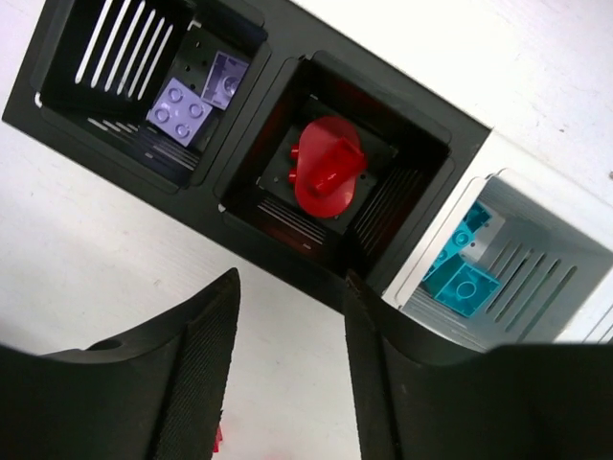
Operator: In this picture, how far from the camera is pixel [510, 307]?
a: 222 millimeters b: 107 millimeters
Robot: a: 222 millimeters
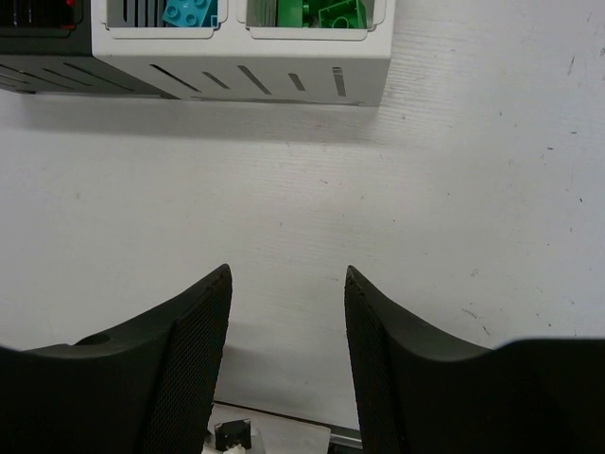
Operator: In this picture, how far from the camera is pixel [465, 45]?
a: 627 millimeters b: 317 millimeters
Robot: b: 317 millimeters
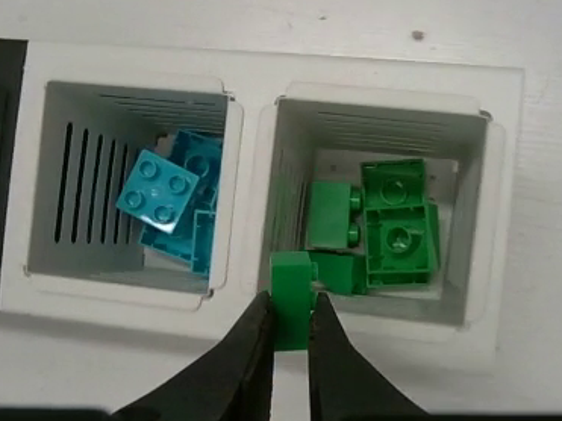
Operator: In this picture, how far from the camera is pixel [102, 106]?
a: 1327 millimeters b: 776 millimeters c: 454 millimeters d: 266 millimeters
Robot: d: 266 millimeters
